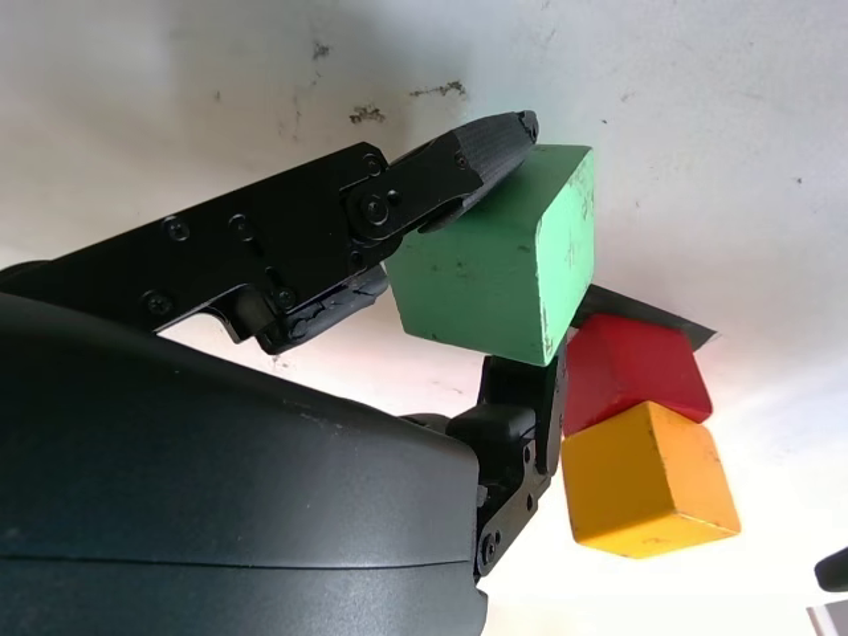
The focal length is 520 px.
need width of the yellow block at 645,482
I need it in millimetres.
65

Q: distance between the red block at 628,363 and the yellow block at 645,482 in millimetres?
51

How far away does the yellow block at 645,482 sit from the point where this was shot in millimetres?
195

